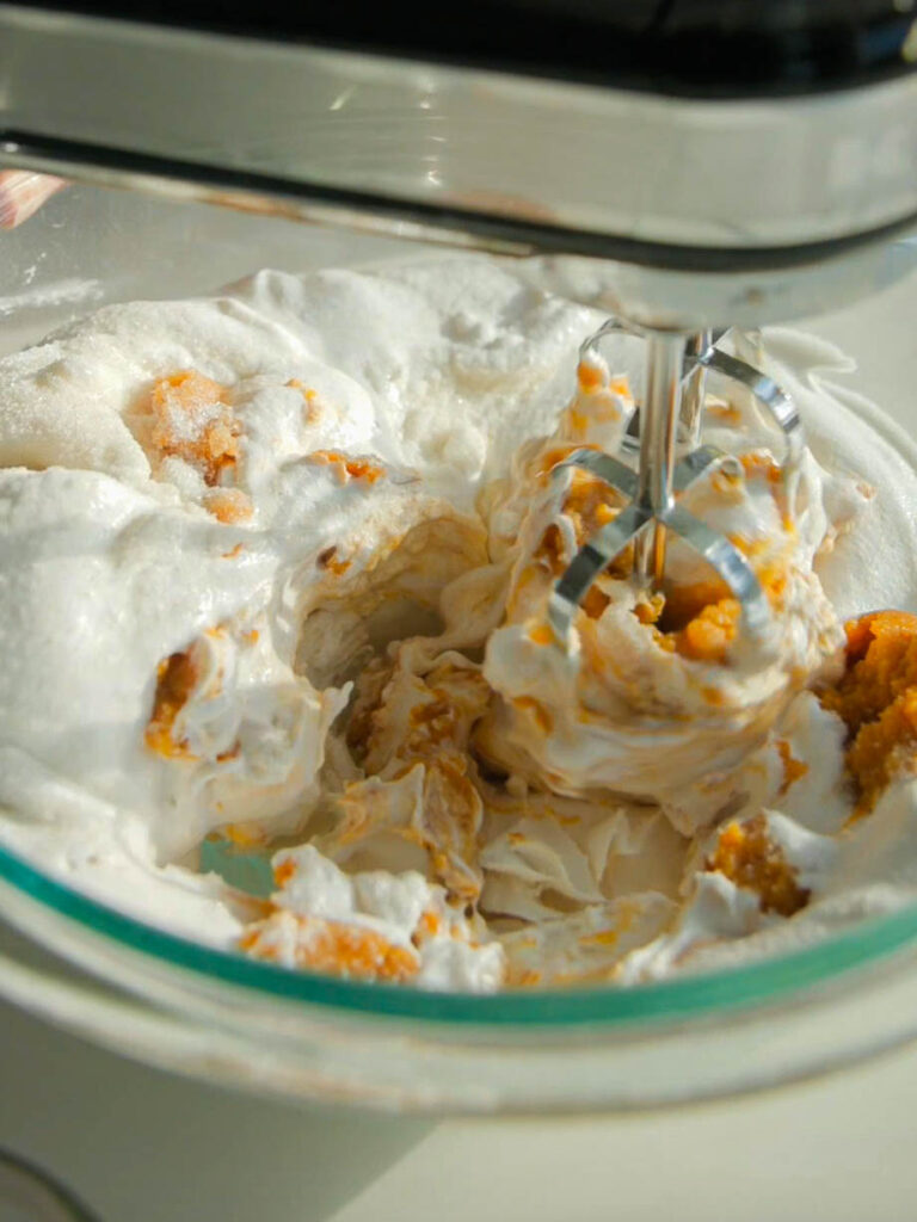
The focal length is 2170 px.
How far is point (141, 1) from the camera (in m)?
0.454
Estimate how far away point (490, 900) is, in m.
0.589
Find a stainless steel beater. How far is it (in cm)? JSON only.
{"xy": [672, 474], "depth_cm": 55.7}
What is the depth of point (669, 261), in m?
0.453
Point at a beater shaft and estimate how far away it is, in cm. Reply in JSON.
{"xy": [657, 449], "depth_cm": 53.3}
